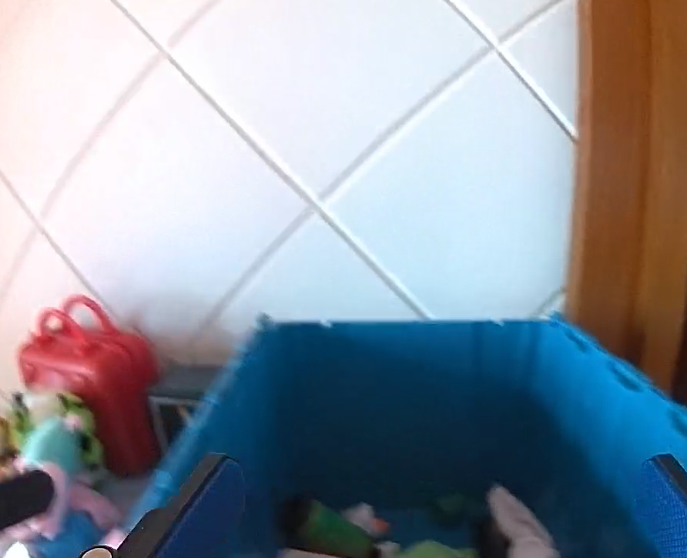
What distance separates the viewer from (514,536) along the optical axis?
0.515m

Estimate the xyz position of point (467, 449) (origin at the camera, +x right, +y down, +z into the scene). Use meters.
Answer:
(0.171, 0.241, 0.623)

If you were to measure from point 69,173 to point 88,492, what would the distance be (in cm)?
58.5

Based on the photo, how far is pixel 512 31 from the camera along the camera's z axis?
2.383 ft

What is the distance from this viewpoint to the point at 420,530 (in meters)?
0.583

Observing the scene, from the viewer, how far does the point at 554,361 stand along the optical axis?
548 millimetres

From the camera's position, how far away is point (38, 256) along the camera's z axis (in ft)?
2.787

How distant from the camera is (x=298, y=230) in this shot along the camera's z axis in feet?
2.678

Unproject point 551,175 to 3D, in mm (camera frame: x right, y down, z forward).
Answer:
(360, -190, 771)

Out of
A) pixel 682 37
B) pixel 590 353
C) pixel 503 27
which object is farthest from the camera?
pixel 503 27

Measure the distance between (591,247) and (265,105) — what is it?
59.3cm

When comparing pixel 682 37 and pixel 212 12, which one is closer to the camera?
pixel 682 37

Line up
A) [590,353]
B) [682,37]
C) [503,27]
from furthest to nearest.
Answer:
1. [503,27]
2. [682,37]
3. [590,353]

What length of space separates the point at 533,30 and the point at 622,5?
17.3 centimetres

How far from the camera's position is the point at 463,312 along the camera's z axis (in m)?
0.828

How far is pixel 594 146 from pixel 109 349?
829 mm

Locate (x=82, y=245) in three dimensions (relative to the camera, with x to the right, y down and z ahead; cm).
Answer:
(-52.2, -7.4, 84.1)

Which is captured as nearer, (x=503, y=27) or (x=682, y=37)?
(x=682, y=37)

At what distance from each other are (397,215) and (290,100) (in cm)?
27.5

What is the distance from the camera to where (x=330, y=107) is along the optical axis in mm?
774

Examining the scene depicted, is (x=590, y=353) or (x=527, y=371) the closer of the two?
(x=590, y=353)

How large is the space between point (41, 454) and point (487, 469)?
2.065 ft

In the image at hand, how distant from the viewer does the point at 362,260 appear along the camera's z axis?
821mm
